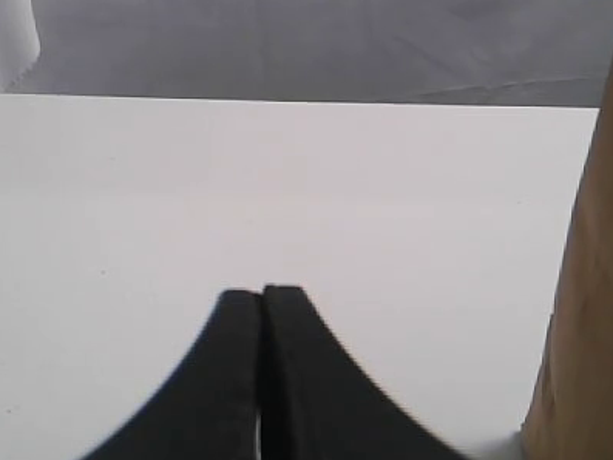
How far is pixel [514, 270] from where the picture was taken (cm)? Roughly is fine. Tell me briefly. Along the camera's viewing axis, pixel [514, 270] is 46 centimeters out.
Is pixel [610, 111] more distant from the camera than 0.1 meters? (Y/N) Y
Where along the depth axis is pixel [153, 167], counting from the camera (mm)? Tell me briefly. Pixel [153, 167] sits 563 millimeters from the camera.
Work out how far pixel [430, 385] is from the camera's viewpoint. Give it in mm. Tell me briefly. The distance between the lens and pixel [430, 385] is 378 millimeters.
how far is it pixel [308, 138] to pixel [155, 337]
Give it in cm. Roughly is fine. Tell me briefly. A straight line from pixel [308, 138] to pixel [155, 337] would be 25 centimeters long.
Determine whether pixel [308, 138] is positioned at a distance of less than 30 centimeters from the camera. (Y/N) N
